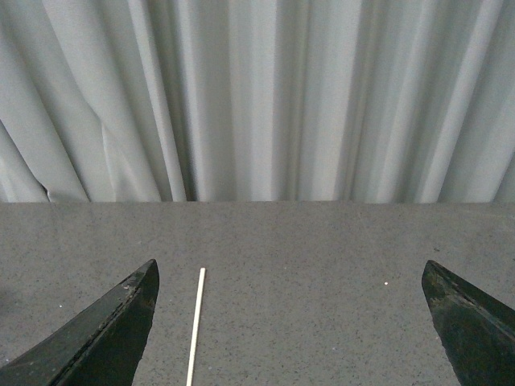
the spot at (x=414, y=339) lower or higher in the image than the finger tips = Lower.
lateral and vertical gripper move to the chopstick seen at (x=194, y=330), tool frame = Left by 9.0 centimetres / down by 28.4 centimetres.
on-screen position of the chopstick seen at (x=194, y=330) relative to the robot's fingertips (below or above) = Below.
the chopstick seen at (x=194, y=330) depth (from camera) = 40.8 centimetres.
